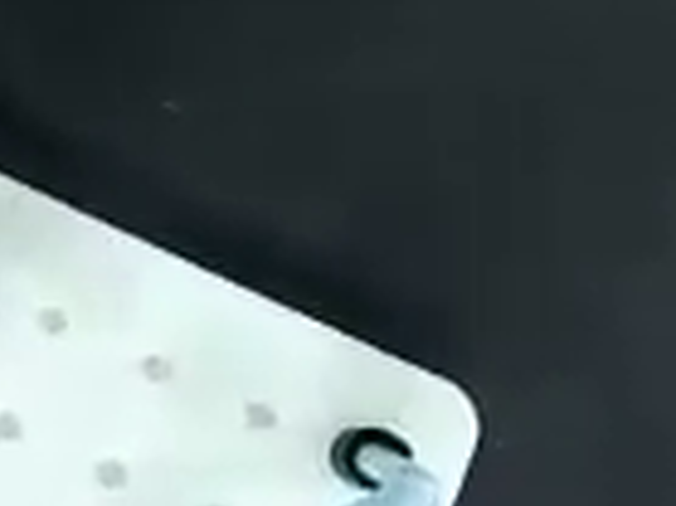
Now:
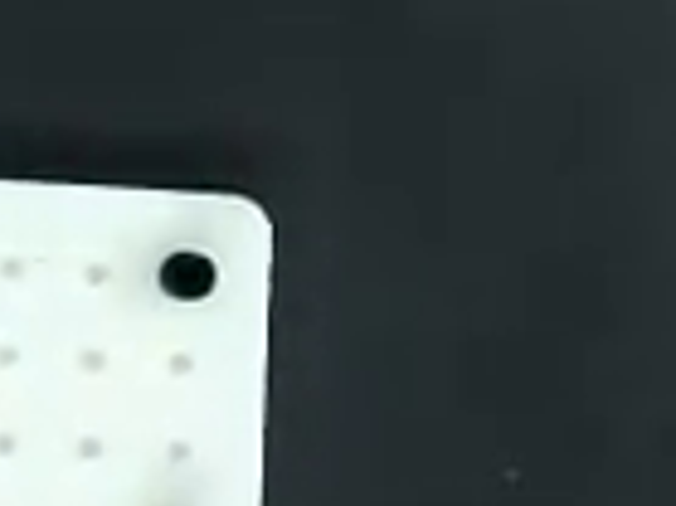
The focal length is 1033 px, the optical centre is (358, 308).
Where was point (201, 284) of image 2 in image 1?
[377, 475]
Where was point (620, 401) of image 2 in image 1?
out of view
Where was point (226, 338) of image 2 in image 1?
out of view
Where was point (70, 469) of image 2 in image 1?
out of view
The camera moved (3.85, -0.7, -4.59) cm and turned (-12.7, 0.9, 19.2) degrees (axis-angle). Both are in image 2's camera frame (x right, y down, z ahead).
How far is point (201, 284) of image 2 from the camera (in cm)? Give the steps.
Match in image 1: (377, 475)
Lens distortion: small
With the camera's turn undone = (377, 475) rotated by (12.7, -0.9, -19.2) degrees = (376, 236)
Disparity in x = 376 − 201 = 175 px
Pixels from centre = 376 − 358 = 18 px
Depth = (focal length × move right − pixels from centre × move ahead) / disparity = (1033 × 3.85 − 18 × (-4.59)) / 175 = (3977.05 − (-82.62)) / 175 = 4059.67 / 175 = 23.2 cm
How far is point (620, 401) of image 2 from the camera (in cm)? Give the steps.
Match in image 1: out of view, so can't triangulate
Depth ≈ 26.7 cm
